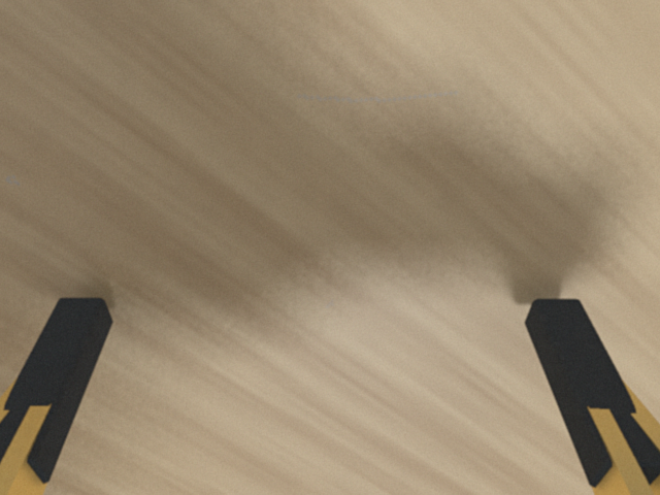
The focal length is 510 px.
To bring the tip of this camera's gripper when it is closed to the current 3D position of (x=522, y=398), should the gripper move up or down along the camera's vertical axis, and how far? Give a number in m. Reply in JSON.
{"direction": "down", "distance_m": 0.023}

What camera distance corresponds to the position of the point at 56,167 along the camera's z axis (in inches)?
3.85

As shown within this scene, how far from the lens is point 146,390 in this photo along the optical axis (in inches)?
4.73

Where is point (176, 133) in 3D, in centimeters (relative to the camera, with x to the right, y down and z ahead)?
(-2.9, -2.2, 9.6)

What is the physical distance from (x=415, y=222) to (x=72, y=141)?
0.227 ft

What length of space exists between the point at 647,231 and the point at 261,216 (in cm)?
8.0

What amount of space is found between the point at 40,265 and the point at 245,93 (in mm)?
58

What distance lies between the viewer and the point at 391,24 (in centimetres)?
9.0

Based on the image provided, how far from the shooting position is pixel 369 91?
94mm

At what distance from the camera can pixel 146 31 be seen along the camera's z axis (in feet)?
0.291

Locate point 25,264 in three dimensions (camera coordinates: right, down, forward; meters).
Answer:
(-0.065, 0.004, 0.106)

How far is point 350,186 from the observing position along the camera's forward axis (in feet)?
0.333

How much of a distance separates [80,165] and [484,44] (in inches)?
3.11

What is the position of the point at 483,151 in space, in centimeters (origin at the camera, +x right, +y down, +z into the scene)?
(3.0, -1.9, 10.0)

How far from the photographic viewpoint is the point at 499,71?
0.094 meters

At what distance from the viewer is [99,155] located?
0.097 metres

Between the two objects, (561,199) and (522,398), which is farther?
(522,398)

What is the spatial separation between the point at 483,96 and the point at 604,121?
24 mm

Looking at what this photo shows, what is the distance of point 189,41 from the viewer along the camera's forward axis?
0.294 ft

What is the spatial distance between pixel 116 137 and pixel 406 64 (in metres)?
0.056

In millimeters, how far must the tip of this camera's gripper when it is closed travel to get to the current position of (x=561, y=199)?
54
